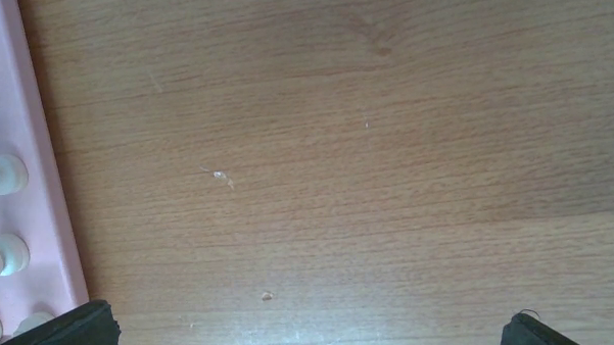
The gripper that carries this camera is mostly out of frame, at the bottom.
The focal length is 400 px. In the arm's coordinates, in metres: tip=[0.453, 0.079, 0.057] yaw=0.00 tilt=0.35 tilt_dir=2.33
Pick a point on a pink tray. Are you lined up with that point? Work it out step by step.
Pink tray: pixel (34, 214)
Spot straight below the gripper: (345, 263)
Gap right in the image: about -0.129 m
Gap up in the image: about 0.009 m
Image right, in the arm's axes = (cos(yaw), sin(yaw)) = (cos(0.00), sin(0.00)) = (1.000, 0.000)
Image up, in the arm's axes = (-sin(yaw), cos(yaw)) = (0.000, 1.000)
Move = gap right * image right + gap up * image up = -0.129 * (1.000, 0.000) + 0.009 * (0.000, 1.000) = (-0.129, 0.009) m
New position = tip + move = (0.453, 0.079) + (-0.129, 0.009) = (0.324, 0.088) m
Distance to move = sqrt((-0.129)^2 + 0.009^2) = 0.129 m
Lined up (within 0.02 m)? 0.129 >= 0.02, so no
